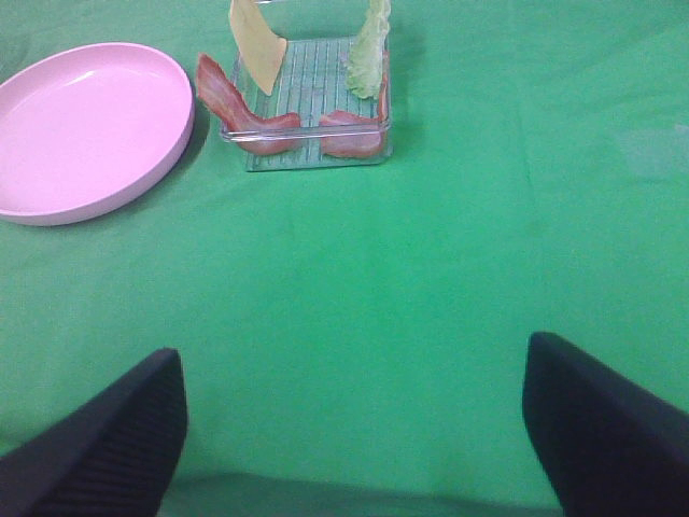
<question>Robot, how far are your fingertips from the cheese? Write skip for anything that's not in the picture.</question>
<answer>43.2 centimetres</answer>
